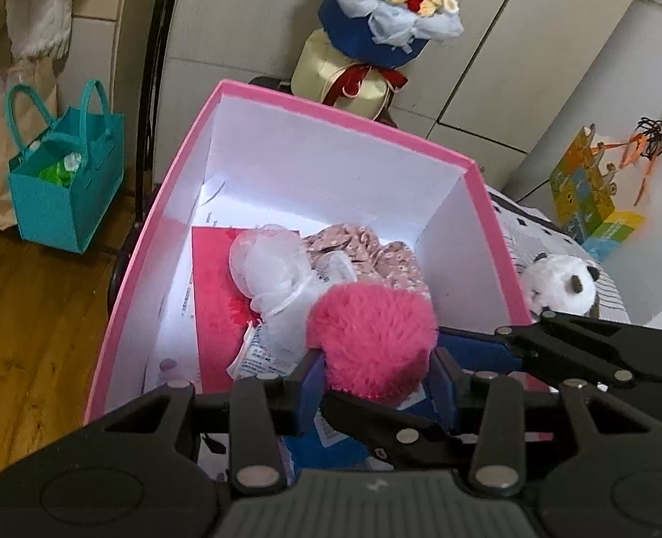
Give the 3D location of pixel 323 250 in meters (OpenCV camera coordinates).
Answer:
(-0.005, -0.013, 0.283)

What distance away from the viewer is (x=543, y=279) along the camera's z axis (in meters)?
0.353

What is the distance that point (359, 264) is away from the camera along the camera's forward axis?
0.939 feet

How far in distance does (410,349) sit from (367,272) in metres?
0.132

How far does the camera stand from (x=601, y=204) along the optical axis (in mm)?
699

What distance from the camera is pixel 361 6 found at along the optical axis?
0.516 meters

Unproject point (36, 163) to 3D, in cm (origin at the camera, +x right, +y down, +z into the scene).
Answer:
(-65.5, -22.5, 69.9)

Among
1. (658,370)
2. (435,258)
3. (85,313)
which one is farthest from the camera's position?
(85,313)

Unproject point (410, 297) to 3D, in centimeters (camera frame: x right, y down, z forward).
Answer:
(3.3, 1.2, 16.8)

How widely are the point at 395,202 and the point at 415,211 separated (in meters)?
0.020

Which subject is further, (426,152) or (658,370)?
(426,152)

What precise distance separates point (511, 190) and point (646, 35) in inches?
26.71

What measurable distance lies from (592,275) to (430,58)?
28.57 inches

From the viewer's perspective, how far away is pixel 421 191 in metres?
0.325

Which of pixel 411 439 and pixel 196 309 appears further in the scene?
pixel 196 309

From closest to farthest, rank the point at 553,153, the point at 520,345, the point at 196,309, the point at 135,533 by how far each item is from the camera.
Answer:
the point at 135,533 → the point at 520,345 → the point at 196,309 → the point at 553,153

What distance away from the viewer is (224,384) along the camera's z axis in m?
0.240

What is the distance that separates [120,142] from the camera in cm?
88.5

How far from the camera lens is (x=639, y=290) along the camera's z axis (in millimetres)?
692

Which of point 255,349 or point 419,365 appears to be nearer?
point 419,365

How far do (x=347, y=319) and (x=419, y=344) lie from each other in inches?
1.21

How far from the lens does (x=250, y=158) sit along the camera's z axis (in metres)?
0.306

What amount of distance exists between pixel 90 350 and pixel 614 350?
3.290ft
